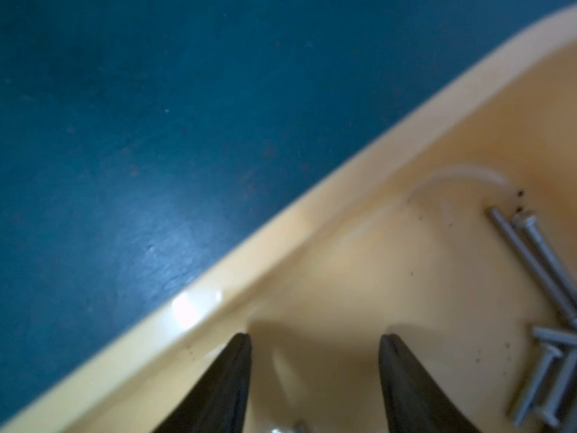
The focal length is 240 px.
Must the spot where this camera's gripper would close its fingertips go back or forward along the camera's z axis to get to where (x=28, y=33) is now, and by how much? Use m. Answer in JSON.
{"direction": "forward", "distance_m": 0.021}

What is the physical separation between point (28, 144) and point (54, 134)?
12mm

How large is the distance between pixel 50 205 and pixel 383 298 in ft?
0.48

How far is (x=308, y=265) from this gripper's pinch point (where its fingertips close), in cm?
3.1

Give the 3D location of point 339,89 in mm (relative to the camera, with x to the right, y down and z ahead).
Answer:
(24, -54, 108)

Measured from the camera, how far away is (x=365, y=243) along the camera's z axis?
10.2 cm

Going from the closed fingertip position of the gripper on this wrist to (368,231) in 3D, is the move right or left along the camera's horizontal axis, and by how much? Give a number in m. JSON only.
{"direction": "right", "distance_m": 0.026}

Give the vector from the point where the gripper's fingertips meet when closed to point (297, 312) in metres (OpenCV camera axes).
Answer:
(-0.004, -0.012, 0.007)

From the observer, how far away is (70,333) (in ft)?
0.35

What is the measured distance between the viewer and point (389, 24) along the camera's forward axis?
109 mm

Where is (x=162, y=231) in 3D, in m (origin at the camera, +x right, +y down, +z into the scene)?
(-0.053, 0.006, 0.109)

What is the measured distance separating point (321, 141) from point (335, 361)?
87 millimetres

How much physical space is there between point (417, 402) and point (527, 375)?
3.04 inches

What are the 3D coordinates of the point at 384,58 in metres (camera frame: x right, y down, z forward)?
(0.045, -0.068, 0.108)

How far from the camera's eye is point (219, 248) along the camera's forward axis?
10.7 centimetres

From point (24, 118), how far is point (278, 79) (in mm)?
111

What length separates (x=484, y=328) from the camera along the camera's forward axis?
0.10 m

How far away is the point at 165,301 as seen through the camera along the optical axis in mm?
106

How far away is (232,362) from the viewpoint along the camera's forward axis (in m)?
0.08

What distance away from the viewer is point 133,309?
107mm

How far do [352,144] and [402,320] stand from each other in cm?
7.4

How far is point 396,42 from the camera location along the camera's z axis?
0.356 feet
